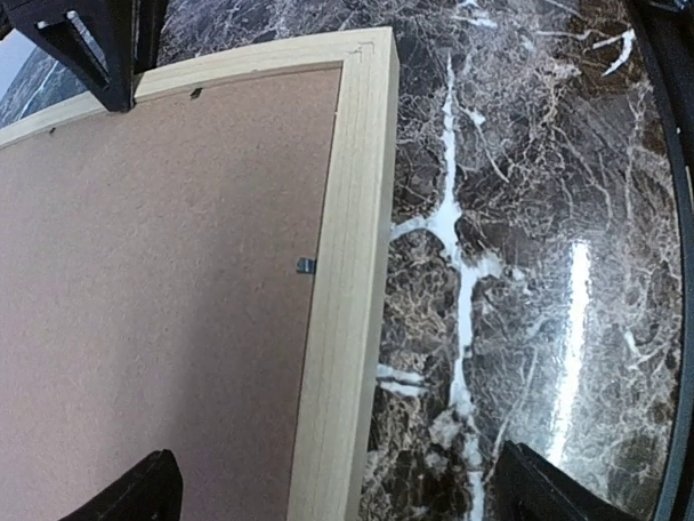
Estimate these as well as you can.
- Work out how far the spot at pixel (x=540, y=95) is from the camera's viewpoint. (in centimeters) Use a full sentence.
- The spot at pixel (x=540, y=95) sits 16.9 cm from the camera.
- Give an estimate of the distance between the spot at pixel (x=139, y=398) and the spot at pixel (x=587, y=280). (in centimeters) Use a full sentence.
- The vector from the spot at pixel (x=139, y=398) to the spot at pixel (x=587, y=280) has a length of 18.6 cm.
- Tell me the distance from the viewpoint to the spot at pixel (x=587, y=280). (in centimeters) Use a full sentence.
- The camera is separated from the spot at pixel (x=587, y=280) by 13.8 cm.
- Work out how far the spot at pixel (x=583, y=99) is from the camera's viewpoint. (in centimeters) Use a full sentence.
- The depth of the spot at pixel (x=583, y=99) is 16.2 cm.
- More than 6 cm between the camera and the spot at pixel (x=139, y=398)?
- Yes
